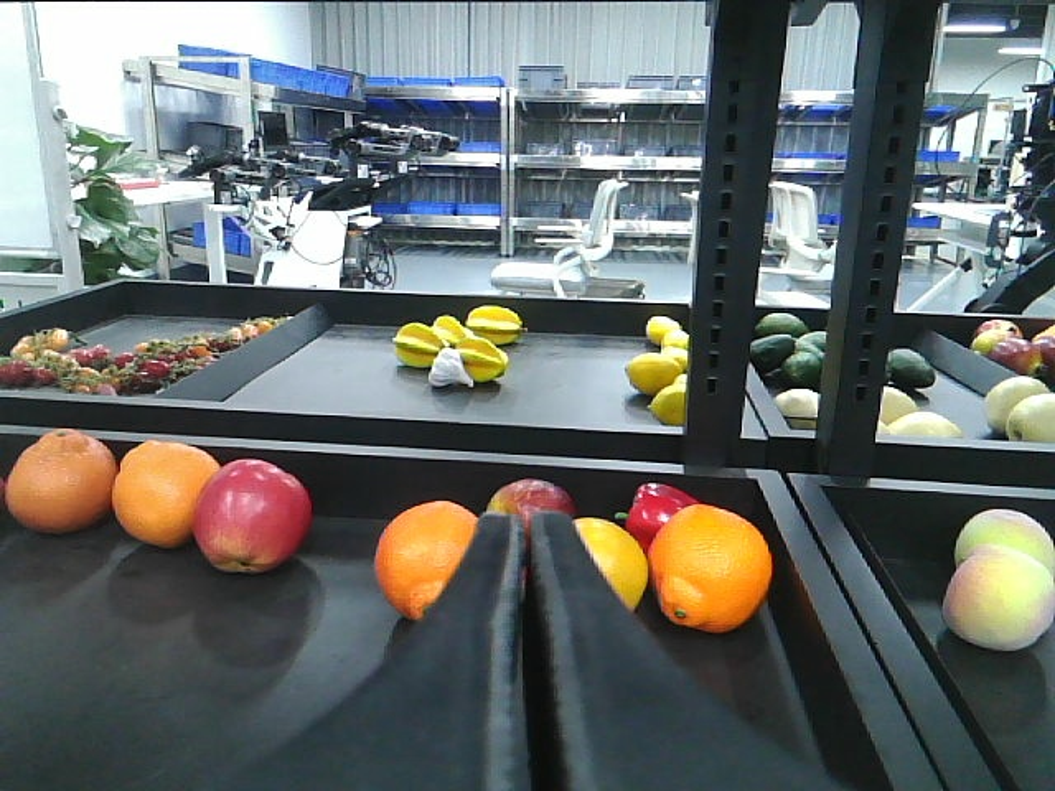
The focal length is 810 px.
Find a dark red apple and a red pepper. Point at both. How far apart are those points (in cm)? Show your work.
Dark red apple: pixel (254, 510), depth ≈ 67.3 cm
Red pepper: pixel (656, 501), depth ≈ 70.6 cm
Offset across the image ≈ 33.6 cm
Depth offset = 70.6 - 67.3 = 3.3 cm
Total distance = sqrt(offset across the image^2 + depth offset^2) = sqrt(33.6^2 + 3.3^2) = 33.8 cm
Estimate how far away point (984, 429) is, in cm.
107.8
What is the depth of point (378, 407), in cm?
112.8
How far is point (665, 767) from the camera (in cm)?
6.1
